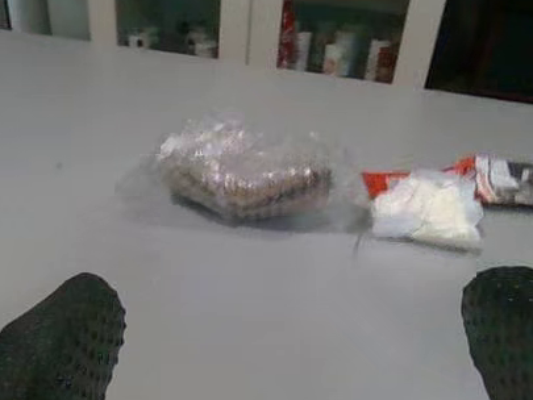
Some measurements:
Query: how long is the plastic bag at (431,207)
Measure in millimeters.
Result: around 65 mm
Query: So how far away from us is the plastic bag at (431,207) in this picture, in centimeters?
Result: Looks like 31.5 cm.
